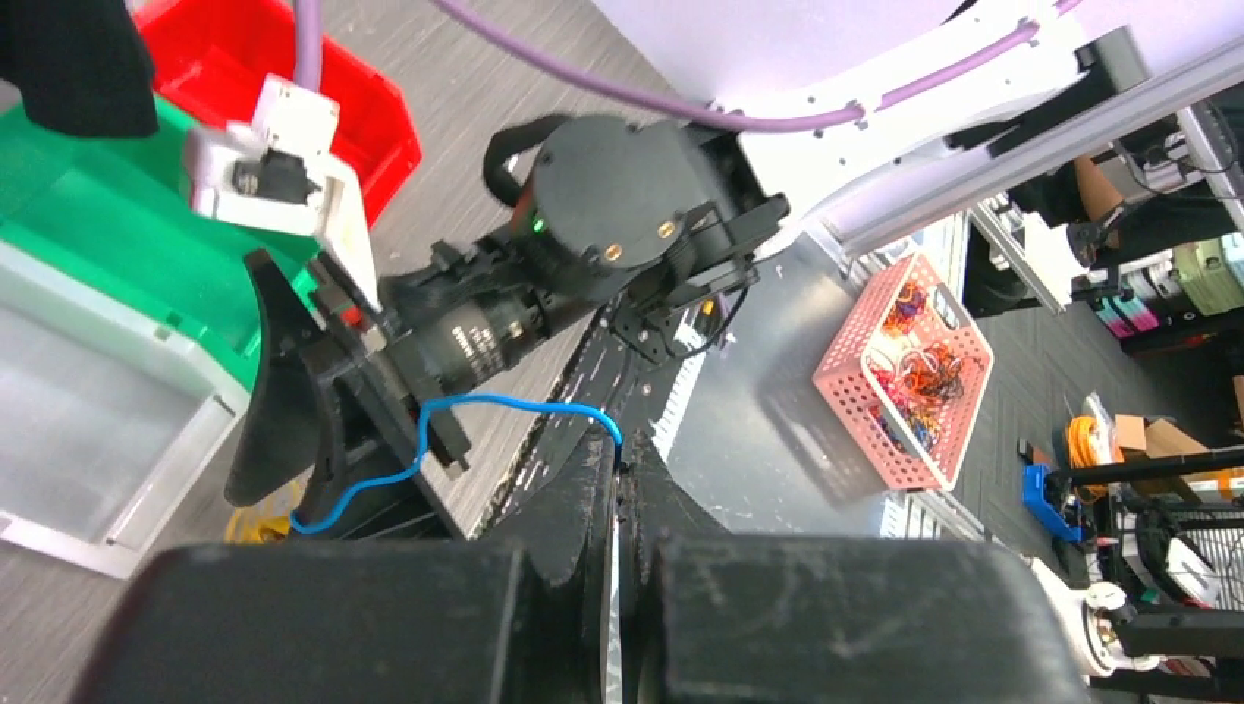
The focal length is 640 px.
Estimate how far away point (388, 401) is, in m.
0.205
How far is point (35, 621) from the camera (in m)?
0.342
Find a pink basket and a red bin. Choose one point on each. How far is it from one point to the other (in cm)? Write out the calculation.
Pink basket: pixel (908, 468), depth ≈ 78.3 cm
Red bin: pixel (217, 40), depth ≈ 46.7 cm
Offset across the image ≈ 75.7 cm
Depth offset = 78.3 - 46.7 = 31.6 cm
Distance = √(offset across the image² + depth offset²) = √(75.7² + 31.6²) = 82.0 cm
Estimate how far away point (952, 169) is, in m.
0.822
